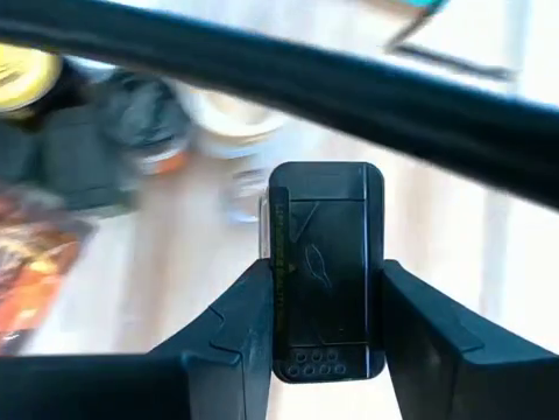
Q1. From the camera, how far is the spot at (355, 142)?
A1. 34.0 centimetres.

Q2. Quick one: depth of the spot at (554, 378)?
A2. 3.9 centimetres.

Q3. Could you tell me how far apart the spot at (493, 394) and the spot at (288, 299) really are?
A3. 5.2 centimetres.

